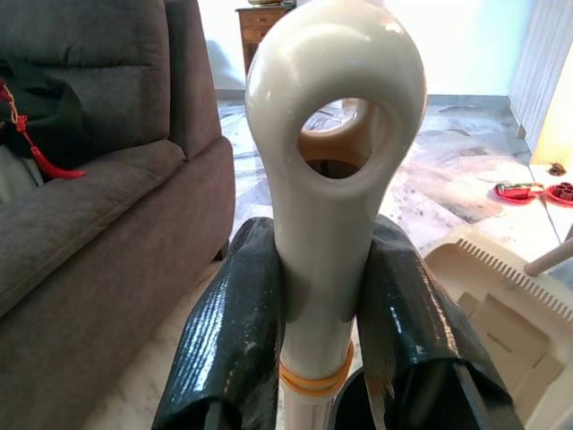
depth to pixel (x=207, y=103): 101.1 cm
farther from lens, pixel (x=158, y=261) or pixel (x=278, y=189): pixel (x=158, y=261)
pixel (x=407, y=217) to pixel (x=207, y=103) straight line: 91.3 cm
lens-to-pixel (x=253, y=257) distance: 7.6 cm
